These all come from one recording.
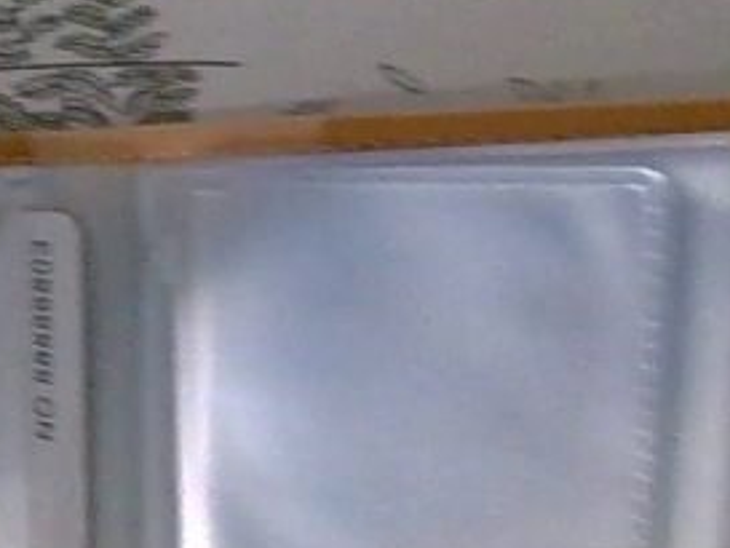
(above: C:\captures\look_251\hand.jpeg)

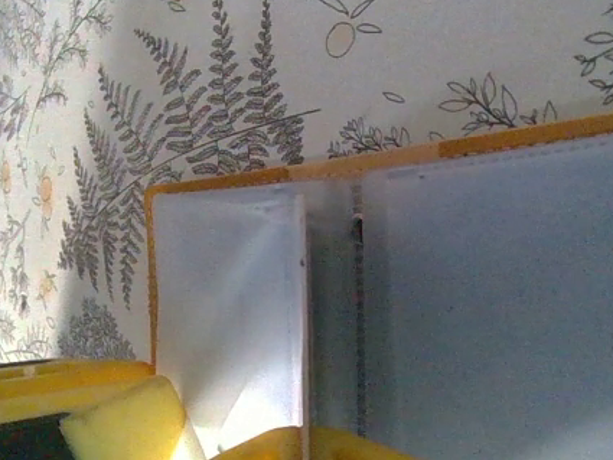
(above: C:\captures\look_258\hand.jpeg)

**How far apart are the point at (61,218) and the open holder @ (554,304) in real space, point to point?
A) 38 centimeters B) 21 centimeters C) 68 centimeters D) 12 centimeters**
B

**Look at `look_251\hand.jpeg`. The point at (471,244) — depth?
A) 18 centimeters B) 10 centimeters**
B

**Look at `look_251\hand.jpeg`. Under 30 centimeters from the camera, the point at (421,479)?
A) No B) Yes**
B

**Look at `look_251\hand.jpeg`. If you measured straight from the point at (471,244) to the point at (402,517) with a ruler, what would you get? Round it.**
3 centimeters.

